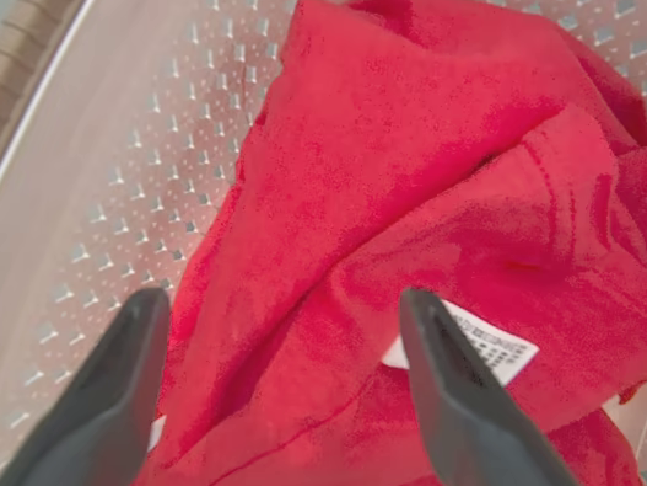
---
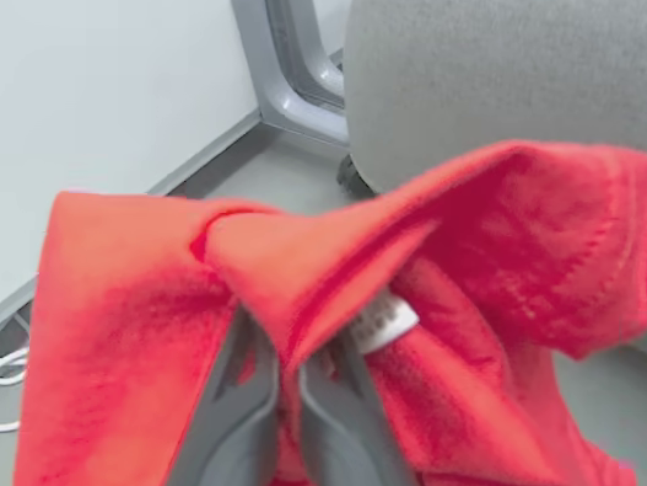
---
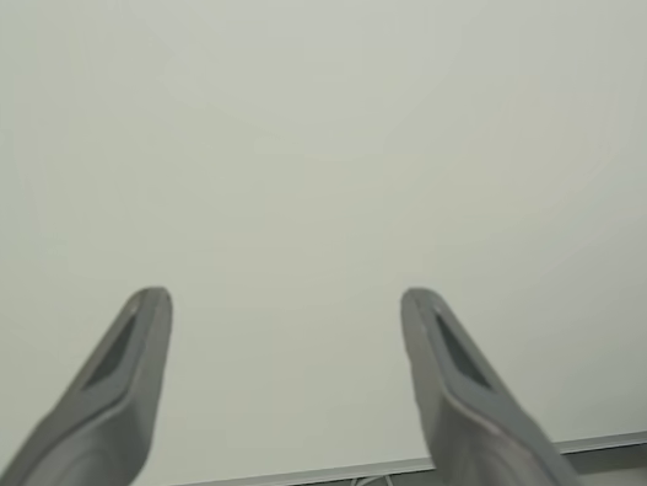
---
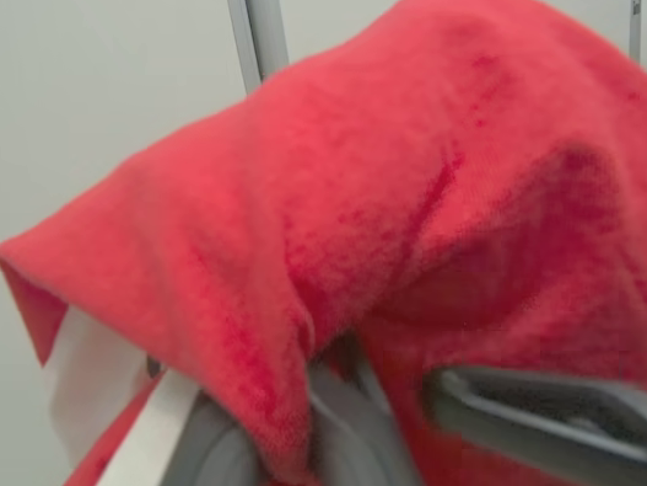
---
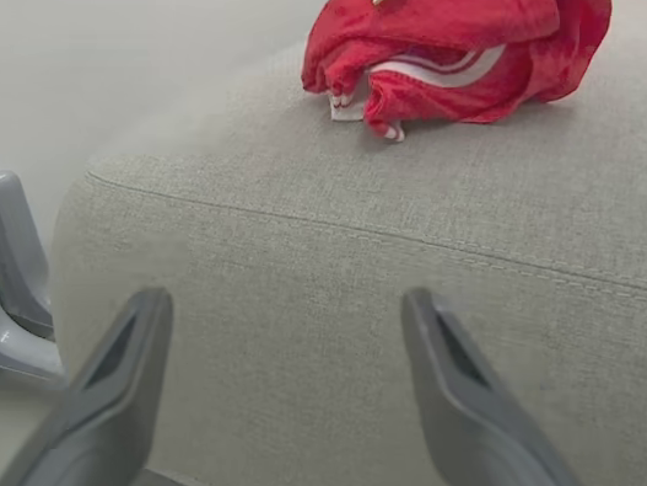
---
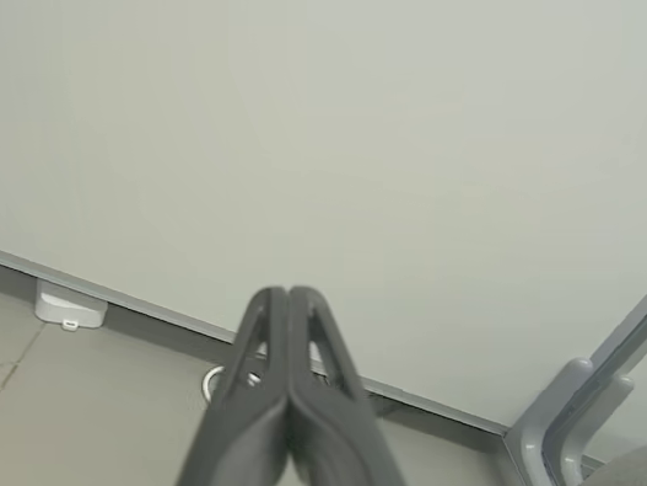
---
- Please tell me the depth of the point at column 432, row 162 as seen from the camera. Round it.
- 0.73 meters
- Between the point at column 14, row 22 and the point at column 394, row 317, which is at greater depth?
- The point at column 394, row 317
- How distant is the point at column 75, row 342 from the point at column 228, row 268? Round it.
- 0.23 meters
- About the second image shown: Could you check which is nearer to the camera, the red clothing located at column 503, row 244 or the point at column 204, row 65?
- The red clothing located at column 503, row 244
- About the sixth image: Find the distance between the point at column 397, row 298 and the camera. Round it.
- 0.82 meters
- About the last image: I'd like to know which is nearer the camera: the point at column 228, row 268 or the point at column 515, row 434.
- The point at column 228, row 268
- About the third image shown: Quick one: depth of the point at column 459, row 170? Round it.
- 0.71 meters
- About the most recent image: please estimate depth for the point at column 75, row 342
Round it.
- 0.80 meters
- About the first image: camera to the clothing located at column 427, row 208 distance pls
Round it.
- 0.16 meters
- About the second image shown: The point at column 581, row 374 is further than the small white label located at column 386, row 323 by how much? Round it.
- 0.45 meters
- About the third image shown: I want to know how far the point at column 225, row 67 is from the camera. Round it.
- 0.64 meters
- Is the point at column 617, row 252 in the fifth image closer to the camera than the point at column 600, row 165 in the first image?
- No
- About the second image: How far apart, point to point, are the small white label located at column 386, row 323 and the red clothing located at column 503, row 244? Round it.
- 0.02 meters
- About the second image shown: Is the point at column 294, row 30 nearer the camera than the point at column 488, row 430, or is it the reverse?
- The point at column 488, row 430
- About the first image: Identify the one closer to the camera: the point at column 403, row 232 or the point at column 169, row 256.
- The point at column 403, row 232
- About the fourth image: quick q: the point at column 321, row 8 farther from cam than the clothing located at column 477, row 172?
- Yes
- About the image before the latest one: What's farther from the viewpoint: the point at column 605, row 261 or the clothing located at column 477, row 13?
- The clothing located at column 477, row 13
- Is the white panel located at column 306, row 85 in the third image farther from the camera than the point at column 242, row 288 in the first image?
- Yes
